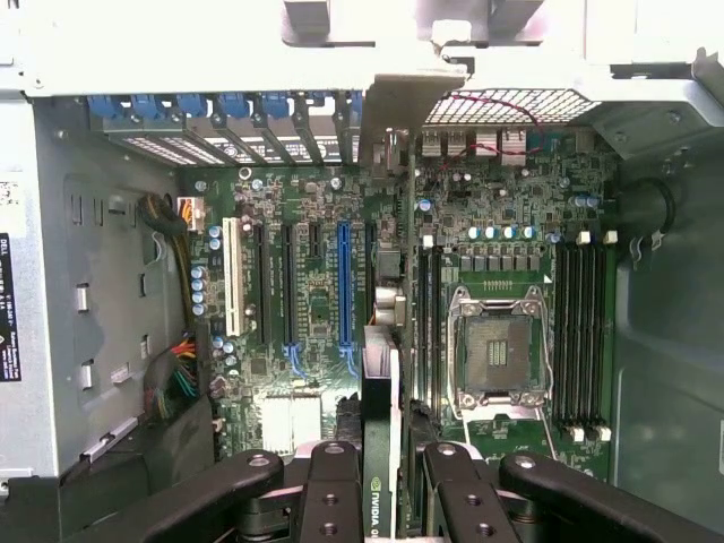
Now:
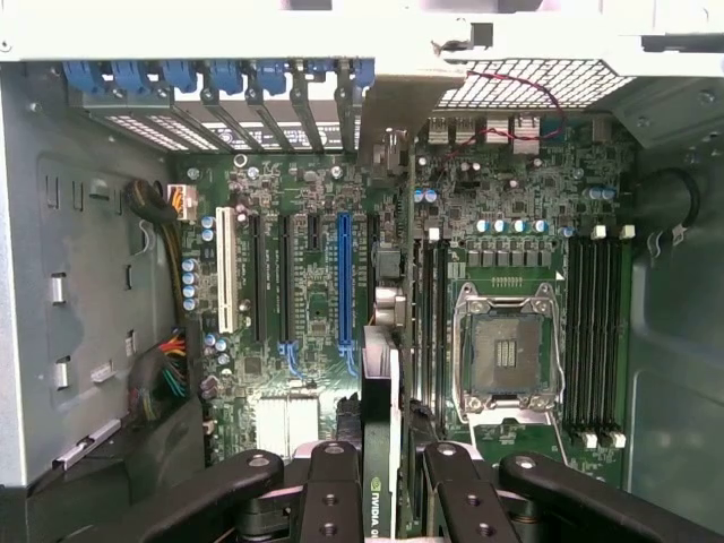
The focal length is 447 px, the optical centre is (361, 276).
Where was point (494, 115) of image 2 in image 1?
[484, 130]
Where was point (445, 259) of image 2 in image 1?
[439, 264]
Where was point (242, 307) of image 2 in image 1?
[248, 311]
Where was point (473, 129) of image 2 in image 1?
[464, 142]
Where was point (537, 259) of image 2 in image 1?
[526, 263]
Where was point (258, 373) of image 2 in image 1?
[263, 374]
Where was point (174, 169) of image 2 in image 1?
[183, 182]
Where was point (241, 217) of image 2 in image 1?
[246, 227]
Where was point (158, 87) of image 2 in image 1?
[172, 113]
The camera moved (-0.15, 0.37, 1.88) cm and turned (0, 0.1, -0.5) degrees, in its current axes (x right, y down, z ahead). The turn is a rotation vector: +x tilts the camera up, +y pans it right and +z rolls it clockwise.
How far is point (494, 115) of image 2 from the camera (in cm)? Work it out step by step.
In image 1: (484, 130)
Lens distortion: small
With the camera's turn undone = (484, 130) rotated by (0, -0.1, 0.5) degrees = (484, 131)
Shift in y = 131 - 115 = 16 px
Pixels from centre = 131 - 276 = -145 px
Depth = (focal length * move down - pixels from centre * move ahead) / shift = (447 * 0.37 - (-145) * 1.88) / 16 = (165.39 - (-272.6)) / 16 = 437.99 / 16 = 27.4 cm
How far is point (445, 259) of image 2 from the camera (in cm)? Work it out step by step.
In image 1: (439, 264)
Lens distortion: small
With the camera's turn undone = (439, 264) rotated by (0, -0.1, 0.5) degrees = (438, 265)
Shift in x = 438 - 445 = -7 px, too small to triangulate
Estimated depth: about 31.2 cm
